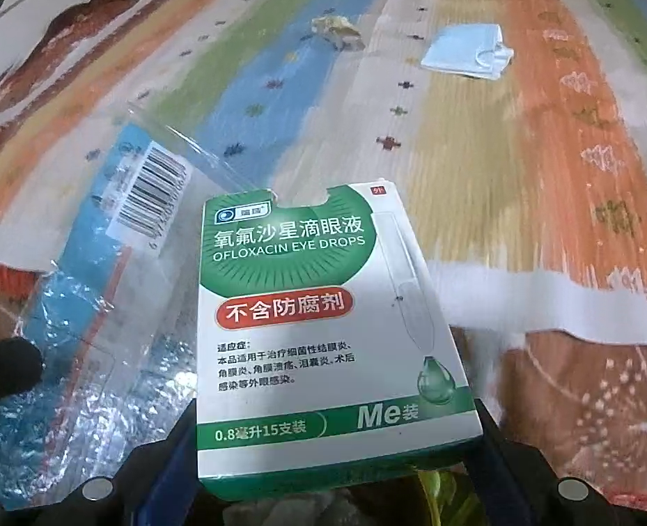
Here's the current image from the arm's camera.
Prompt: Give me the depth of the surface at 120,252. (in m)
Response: 0.152 meters

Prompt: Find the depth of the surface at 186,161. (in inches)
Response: 7.0 inches

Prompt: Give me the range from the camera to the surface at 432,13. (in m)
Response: 0.522 meters

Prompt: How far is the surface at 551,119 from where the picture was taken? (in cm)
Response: 34.6 centimeters

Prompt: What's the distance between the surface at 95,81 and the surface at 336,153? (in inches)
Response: 20.1 inches

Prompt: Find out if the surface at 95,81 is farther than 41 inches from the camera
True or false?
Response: False

